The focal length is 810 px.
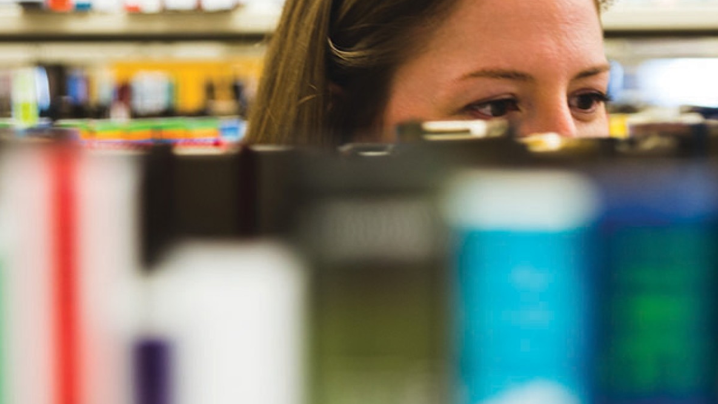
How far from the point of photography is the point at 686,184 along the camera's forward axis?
10.7 inches

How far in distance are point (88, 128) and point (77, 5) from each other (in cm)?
80

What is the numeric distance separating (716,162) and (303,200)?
141 millimetres

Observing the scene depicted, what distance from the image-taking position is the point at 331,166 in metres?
0.28

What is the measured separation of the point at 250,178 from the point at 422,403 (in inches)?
3.9

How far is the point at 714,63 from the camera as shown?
2.70m

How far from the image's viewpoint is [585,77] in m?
0.93

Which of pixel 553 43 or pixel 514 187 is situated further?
pixel 553 43

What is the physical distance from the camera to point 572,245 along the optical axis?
0.91ft

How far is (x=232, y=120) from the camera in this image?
2.07 m

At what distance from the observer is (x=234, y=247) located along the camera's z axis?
0.93 ft

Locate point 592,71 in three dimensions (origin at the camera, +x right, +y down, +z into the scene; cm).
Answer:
(27, -15, 93)

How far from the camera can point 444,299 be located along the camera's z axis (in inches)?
11.0

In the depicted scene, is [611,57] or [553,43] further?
[611,57]

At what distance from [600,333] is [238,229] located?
130 millimetres

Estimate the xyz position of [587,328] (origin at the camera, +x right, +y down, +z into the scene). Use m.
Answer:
(0.08, 0.04, 0.28)

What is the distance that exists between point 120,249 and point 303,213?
7 centimetres

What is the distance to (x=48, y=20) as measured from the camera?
1.96 meters

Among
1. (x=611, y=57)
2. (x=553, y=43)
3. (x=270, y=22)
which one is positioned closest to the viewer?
(x=553, y=43)

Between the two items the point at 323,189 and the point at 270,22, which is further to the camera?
the point at 270,22

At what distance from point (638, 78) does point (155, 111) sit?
1.63m

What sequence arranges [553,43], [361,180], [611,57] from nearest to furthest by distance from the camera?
[361,180], [553,43], [611,57]

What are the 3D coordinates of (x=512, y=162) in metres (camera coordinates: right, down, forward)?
(0.05, -0.01, 0.28)
